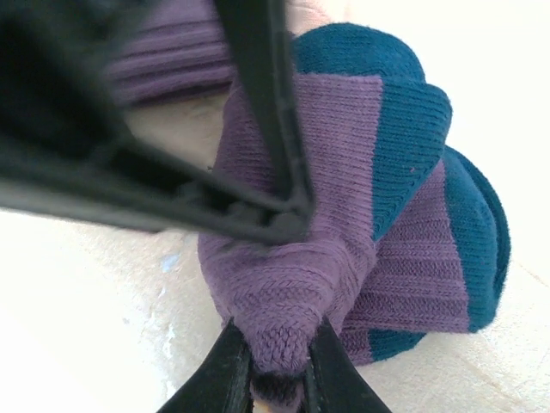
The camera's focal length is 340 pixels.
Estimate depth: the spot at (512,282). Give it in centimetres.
The camera is 12.8 cm from the spot at (512,282).
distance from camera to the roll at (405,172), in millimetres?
Roughly 92 mm from the viewpoint.
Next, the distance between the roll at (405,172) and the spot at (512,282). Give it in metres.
Estimated: 0.077 m.
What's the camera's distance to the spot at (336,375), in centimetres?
The camera is 5.9 cm from the spot at (336,375).
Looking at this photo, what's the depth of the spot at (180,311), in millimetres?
117 mm or so.
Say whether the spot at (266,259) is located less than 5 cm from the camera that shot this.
no
